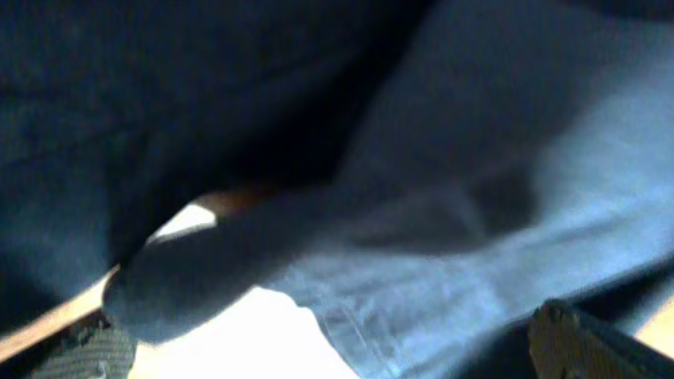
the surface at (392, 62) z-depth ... 0.119 m.
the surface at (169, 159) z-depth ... 0.108 m.
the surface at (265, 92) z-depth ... 0.111 m.
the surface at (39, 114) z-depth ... 0.093 m.
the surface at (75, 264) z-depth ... 0.107 m.
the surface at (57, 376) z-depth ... 0.070 m.
